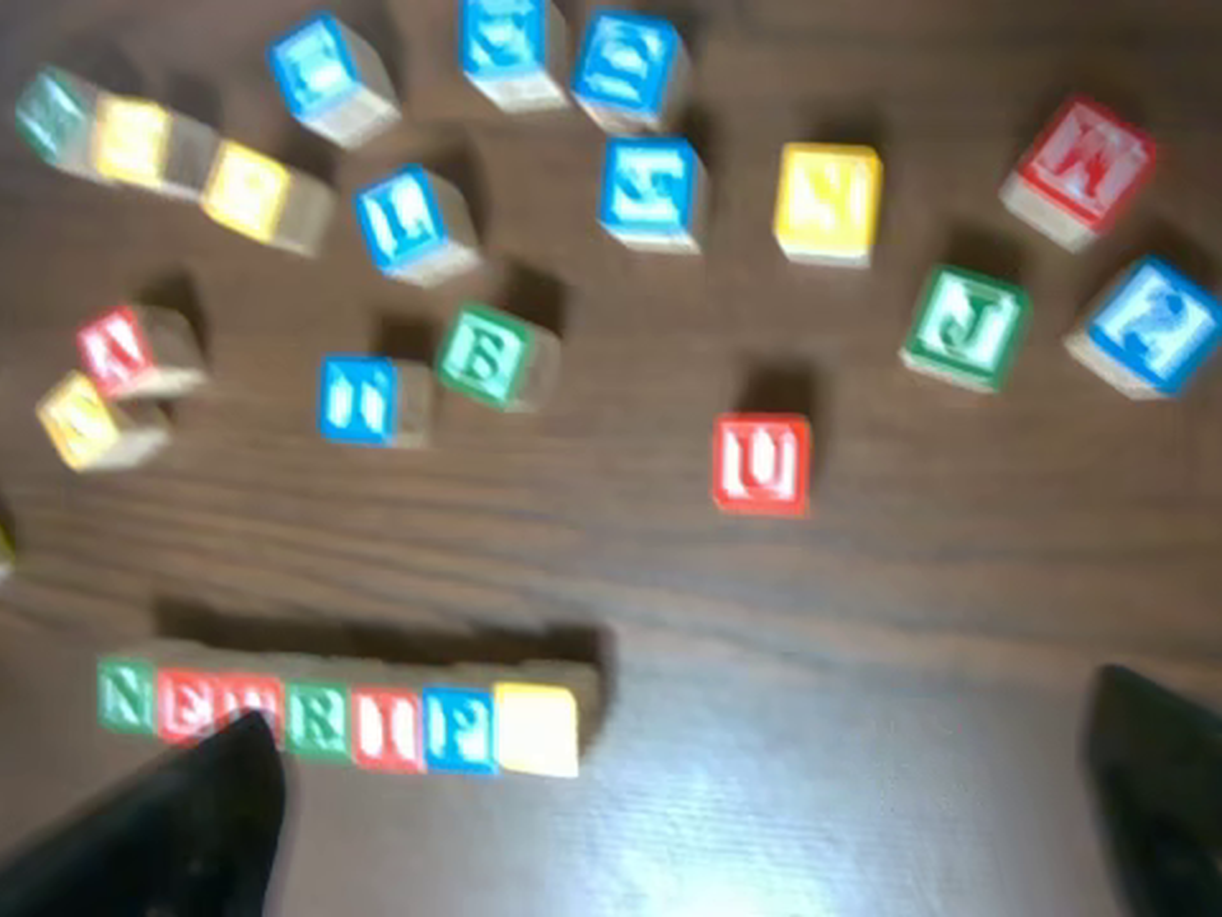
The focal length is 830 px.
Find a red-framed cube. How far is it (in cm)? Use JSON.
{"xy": [759, 441], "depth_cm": 27.4}
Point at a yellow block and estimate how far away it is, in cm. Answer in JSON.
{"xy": [540, 714], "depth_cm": 29.7}
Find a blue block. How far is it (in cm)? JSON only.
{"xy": [459, 717], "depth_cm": 30.6}
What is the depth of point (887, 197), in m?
0.290
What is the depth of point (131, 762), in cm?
38.0
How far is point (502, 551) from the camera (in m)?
0.330
